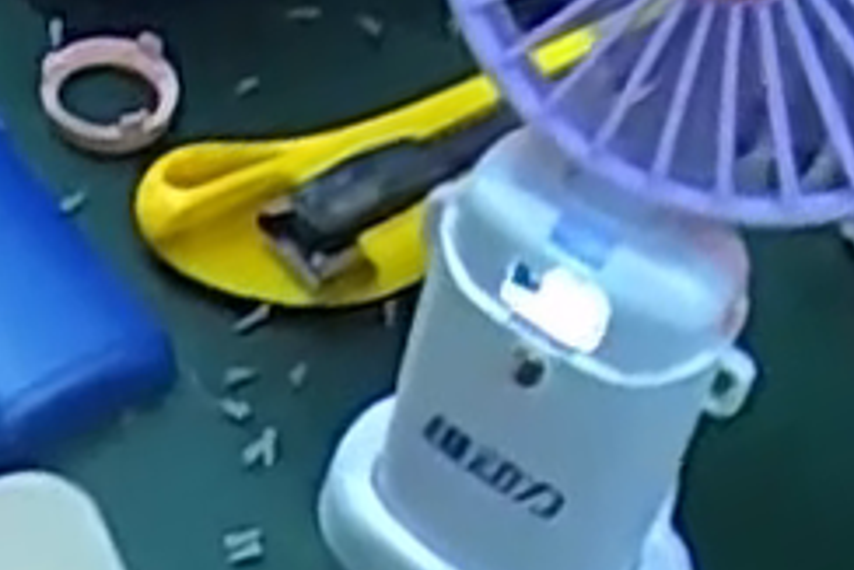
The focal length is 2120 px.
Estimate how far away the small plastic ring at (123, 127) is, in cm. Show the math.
Opposite edges: (37, 93), (180, 93)
Actual size ≈ 3.0 cm
Size in pixels = 180 − 37 = 143 px
Distance from the camera = focal length × actual size ÷ size in pixels = 2120 × 3.0 ÷ 143 = 44.5 cm
